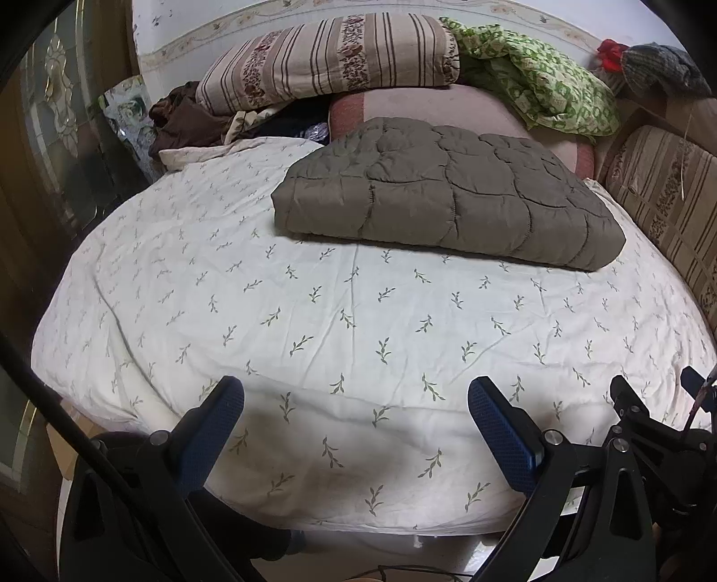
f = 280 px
1. How far back from the lens is the spot at <203, 378>? Reply in plain English.
About 22.3 cm.
2. Give me the depth of the grey-brown quilted padded garment at <448, 197>. Reply in plain English.
Depth: 29.0 cm.
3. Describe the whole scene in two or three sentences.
A bed with a white sheet printed with small green sprigs fills most of the view, and a folded grey-brown quilted item lies on it. Behind it are a rolled striped textile, a bundled green and white printed one and other piled fabrics against a wall. Black gripper arms with blue pads reach in from the bottom of the picture.
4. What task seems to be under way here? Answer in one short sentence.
The grippers seem to be folding or tidying a padded item on a bed.
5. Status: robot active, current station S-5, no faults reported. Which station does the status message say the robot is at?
Station S-5
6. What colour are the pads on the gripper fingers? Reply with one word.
Blue
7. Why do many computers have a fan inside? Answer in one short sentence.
The fan moves air to carry heat away from parts such as the processor.
8. What is the distance between the spot at <249, 257> and the spot at <203, 378>, measured point to point? Reply in plain English.
Just about 18.0 cm.
